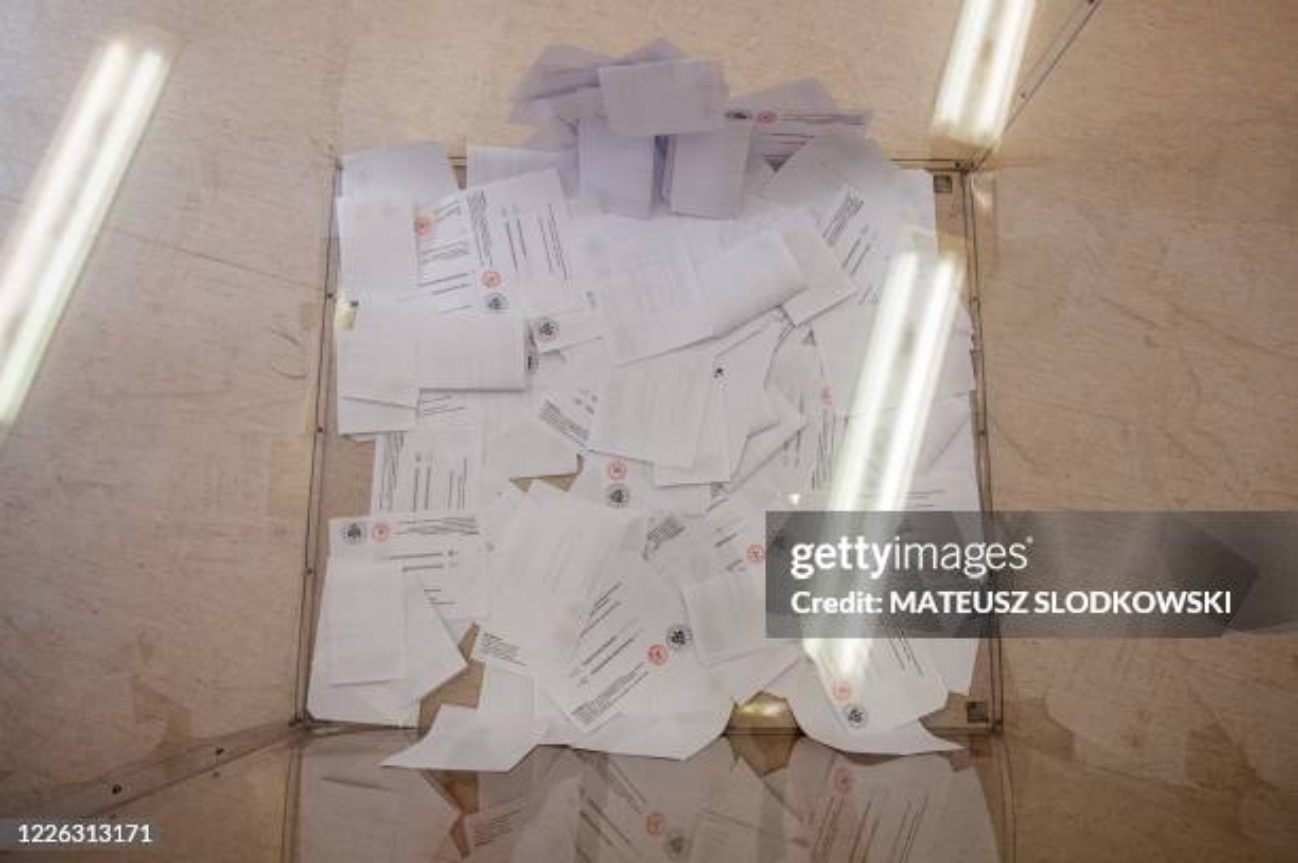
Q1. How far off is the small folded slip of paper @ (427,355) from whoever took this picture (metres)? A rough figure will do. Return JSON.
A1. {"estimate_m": 1.7}

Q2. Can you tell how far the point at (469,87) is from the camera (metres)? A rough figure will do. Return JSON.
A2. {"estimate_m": 1.8}

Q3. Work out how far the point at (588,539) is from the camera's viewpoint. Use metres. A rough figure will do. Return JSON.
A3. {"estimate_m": 1.7}

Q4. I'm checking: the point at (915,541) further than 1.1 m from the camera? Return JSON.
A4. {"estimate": true}

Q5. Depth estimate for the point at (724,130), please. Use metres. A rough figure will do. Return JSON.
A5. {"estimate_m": 1.7}

